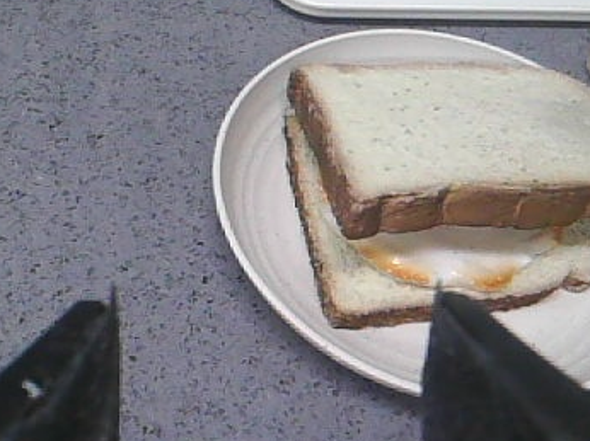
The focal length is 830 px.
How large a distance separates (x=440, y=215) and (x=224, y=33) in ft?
0.592

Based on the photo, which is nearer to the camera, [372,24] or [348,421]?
[348,421]

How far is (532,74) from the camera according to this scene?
0.390 meters

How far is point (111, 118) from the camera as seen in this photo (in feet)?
1.268

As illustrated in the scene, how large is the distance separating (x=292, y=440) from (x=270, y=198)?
107 millimetres

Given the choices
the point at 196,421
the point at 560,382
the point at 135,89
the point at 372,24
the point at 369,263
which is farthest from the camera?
the point at 372,24

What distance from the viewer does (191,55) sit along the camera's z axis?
420 mm

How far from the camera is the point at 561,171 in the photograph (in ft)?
1.072

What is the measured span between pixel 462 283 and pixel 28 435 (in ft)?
0.879

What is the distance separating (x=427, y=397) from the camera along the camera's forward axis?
0.117 meters

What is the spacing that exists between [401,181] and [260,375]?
91mm

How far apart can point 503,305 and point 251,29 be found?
19.7 cm

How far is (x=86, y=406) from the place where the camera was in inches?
3.86

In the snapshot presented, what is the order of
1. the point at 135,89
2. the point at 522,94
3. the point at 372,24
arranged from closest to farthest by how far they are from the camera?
the point at 522,94, the point at 135,89, the point at 372,24

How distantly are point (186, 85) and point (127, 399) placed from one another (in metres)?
0.165

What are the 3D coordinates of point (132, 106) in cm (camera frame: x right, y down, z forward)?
(-7.8, -5.4, 39.4)

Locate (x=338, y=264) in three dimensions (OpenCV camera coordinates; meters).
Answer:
(0.017, 0.017, 0.335)

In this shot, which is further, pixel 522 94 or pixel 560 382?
pixel 522 94

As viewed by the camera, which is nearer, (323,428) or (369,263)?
(323,428)

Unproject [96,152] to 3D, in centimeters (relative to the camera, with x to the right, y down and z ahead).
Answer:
(-9.0, -3.1, 37.3)

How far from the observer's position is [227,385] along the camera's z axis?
31.6 cm

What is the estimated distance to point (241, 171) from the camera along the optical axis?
365mm

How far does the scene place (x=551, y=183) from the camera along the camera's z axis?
1.055 ft
